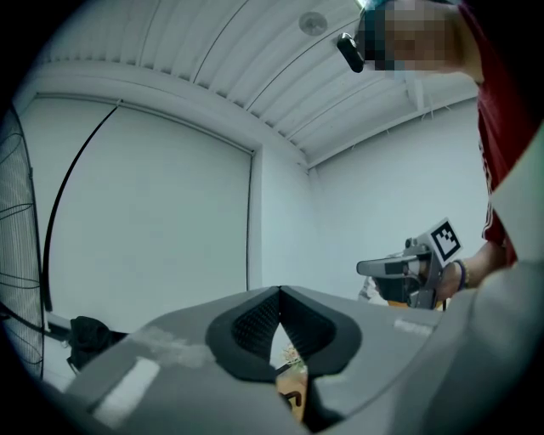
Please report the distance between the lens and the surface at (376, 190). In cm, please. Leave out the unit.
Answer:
133.8
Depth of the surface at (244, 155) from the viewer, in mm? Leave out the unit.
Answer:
1502
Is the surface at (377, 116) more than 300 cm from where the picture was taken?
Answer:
no
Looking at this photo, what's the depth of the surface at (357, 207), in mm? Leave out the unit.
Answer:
1496
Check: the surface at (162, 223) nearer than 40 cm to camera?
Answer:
no
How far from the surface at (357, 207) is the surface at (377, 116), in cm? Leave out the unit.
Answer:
132.6
